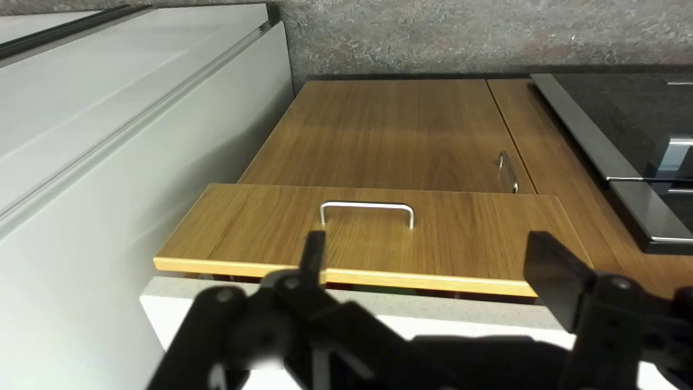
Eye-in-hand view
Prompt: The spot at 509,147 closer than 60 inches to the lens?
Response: yes

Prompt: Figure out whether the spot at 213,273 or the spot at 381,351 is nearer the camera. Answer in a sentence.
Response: In the comparison between the spot at 381,351 and the spot at 213,273, the closer to the camera is the spot at 381,351.

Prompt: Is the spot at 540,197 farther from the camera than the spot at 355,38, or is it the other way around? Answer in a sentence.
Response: In terms of distance to the camera, between the spot at 540,197 and the spot at 355,38 the larger belongs to the spot at 355,38.

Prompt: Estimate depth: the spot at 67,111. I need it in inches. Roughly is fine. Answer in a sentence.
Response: In this image, the depth of the spot at 67,111 is roughly 17 inches.

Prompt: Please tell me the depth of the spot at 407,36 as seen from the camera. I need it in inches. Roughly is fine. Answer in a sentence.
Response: The spot at 407,36 lies at roughly 41 inches from the camera.

